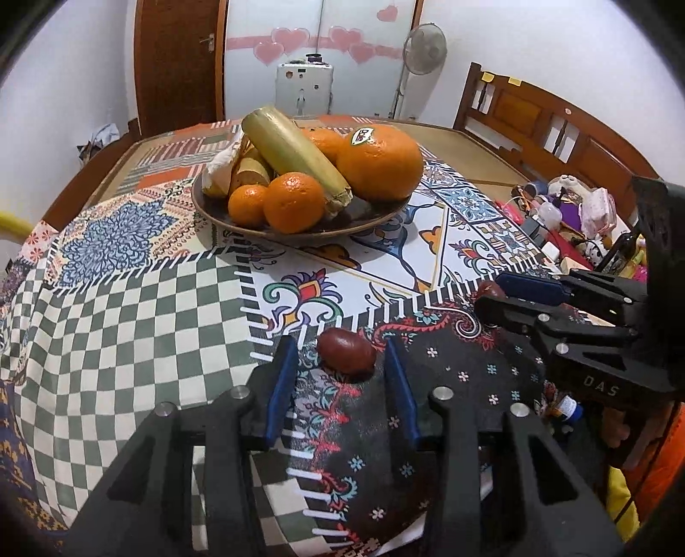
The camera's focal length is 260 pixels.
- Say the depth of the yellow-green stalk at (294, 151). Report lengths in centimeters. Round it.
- 17 centimeters
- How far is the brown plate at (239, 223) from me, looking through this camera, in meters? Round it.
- 0.16 meters
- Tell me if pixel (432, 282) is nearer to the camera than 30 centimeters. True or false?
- true
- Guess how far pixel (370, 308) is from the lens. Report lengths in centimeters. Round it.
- 15 centimeters
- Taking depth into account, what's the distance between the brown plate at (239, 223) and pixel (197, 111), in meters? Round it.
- 2.67 meters
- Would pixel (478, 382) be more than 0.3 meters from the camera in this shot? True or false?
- false
